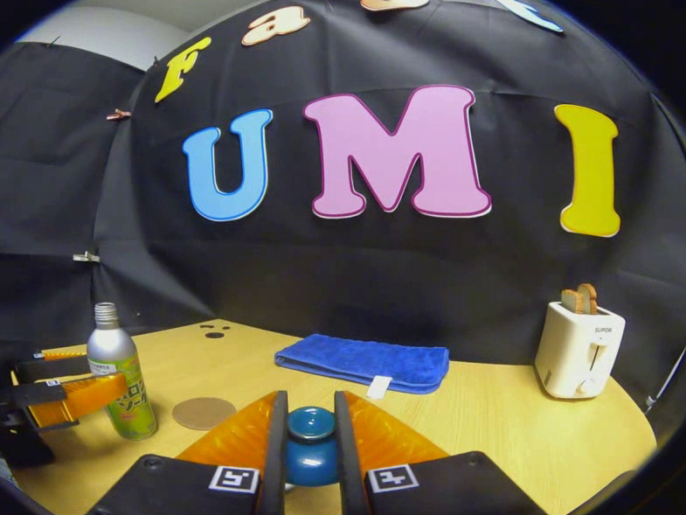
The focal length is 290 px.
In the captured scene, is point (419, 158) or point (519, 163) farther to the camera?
point (419, 158)

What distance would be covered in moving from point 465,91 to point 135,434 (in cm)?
90.2

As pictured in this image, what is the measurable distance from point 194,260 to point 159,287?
219 millimetres

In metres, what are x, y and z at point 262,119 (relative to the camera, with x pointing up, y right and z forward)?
(0.459, -0.217, 0.699)

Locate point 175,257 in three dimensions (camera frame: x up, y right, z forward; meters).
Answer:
(0.009, -0.613, 0.903)

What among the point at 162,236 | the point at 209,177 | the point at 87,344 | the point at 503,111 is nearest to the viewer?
the point at 87,344

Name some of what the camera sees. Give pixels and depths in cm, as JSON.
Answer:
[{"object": "coaster", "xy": [204, 413], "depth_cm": 33.2}, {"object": "teacup lid", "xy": [310, 455], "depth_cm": 8.8}]

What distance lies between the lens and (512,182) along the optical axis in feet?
1.521

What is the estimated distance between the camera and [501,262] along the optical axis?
50.6 cm

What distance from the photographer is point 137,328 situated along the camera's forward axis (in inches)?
35.16

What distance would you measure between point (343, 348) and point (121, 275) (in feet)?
3.320

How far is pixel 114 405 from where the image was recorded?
8.03 inches

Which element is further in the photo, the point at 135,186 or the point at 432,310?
the point at 135,186

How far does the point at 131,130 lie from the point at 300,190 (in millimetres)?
1257

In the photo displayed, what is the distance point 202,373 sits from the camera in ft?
1.557

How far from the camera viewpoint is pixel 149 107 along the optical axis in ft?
3.261

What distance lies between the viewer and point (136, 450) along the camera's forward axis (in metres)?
0.195

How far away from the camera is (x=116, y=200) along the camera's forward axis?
98.1 centimetres
